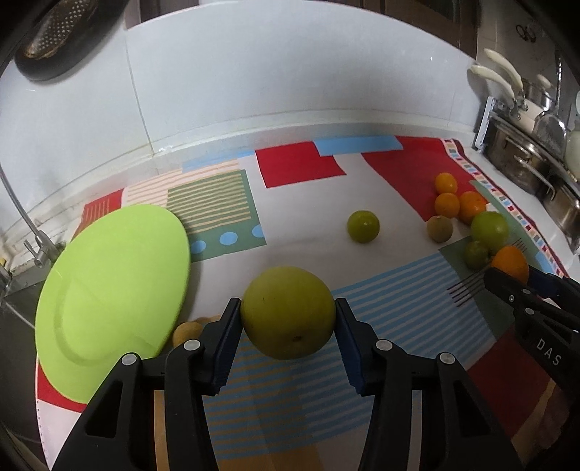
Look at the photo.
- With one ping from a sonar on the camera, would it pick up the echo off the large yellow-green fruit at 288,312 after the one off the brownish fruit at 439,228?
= no
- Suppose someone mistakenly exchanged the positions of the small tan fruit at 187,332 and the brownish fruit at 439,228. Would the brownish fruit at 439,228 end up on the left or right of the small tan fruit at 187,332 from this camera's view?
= left
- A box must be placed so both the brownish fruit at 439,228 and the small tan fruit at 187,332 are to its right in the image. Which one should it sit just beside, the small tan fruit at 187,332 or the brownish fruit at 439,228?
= the small tan fruit
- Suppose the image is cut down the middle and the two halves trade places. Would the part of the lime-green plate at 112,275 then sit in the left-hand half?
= no
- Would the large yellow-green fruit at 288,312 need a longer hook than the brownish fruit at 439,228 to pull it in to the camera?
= no
